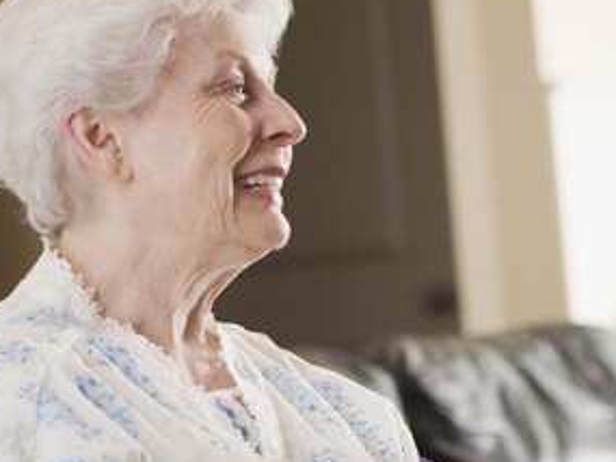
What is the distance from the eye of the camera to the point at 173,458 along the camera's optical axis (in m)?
1.46

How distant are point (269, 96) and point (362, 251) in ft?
10.6

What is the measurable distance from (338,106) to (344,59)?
0.12 metres

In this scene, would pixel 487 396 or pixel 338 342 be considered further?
pixel 338 342

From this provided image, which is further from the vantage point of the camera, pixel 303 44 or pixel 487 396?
pixel 303 44

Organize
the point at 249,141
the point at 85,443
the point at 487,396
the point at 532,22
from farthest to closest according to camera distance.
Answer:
1. the point at 532,22
2. the point at 487,396
3. the point at 249,141
4. the point at 85,443

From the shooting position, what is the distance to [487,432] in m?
3.21

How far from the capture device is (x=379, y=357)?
3.18 meters

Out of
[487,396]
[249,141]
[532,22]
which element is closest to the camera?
[249,141]

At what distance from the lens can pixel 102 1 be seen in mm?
1607

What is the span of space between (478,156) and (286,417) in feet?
10.7

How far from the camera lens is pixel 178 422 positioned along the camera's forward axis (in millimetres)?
1505

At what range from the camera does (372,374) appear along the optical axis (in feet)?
10.1

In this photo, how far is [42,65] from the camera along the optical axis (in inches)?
63.6

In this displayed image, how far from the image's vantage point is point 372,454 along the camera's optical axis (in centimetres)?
173

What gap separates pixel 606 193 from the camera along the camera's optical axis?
502cm

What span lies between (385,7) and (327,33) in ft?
0.55

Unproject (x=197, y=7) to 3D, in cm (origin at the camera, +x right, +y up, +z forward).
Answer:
(-10, 20, 166)

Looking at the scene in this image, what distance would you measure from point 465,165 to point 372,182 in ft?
0.82

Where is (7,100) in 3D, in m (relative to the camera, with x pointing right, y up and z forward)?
(-0.26, 0.11, 1.65)

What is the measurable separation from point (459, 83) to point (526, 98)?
0.60 ft

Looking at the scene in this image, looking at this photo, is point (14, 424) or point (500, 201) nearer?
point (14, 424)

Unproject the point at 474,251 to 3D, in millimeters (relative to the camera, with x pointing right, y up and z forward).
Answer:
(434, -53, 4889)
